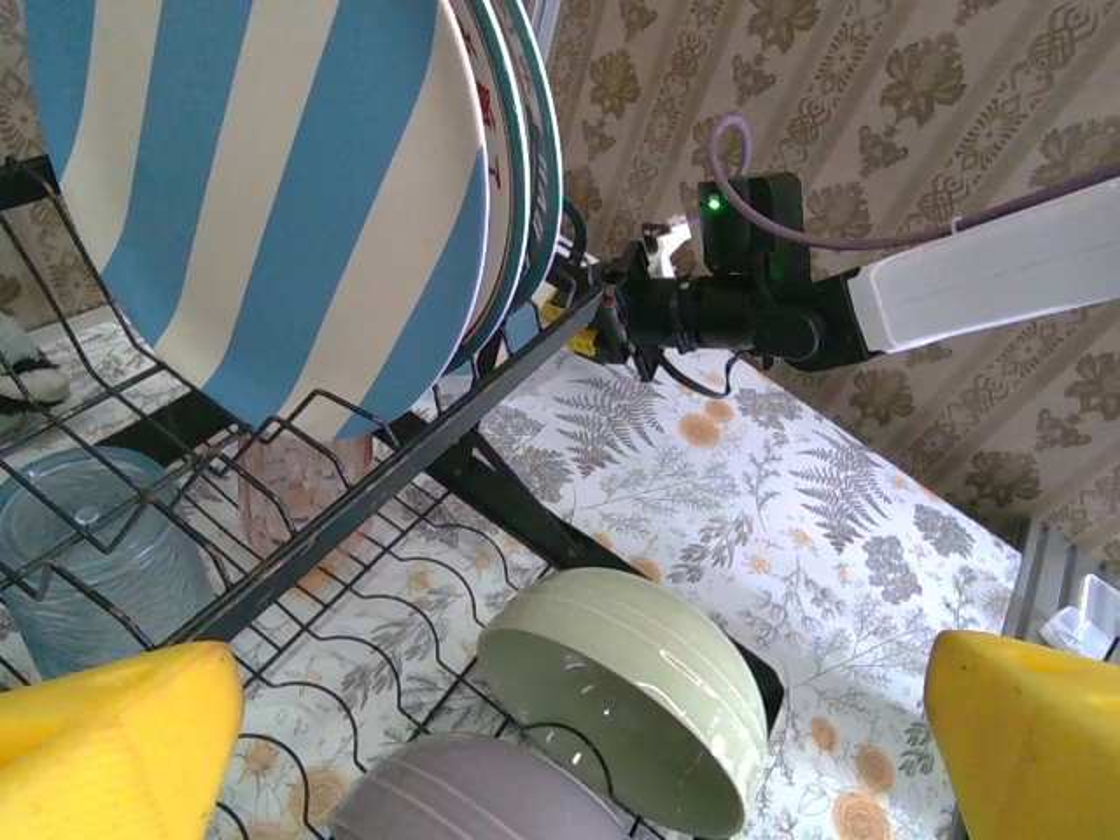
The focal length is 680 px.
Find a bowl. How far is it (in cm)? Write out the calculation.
Position in the image: (597, 657)
Edge pixels: (510, 603), (759, 781)
Size in pixels = √((759 - 510)² + (781 - 603)²) = 306 px
True size ≈ 13.6 cm
Distance from the camera = focal length · true size / size in pixels = 680 · 13.6 / 306 = 30.2 cm
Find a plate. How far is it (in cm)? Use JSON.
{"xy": [270, 165], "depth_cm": 22.3}
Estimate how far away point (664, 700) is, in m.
0.279
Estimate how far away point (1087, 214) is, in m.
0.312
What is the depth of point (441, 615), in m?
0.451
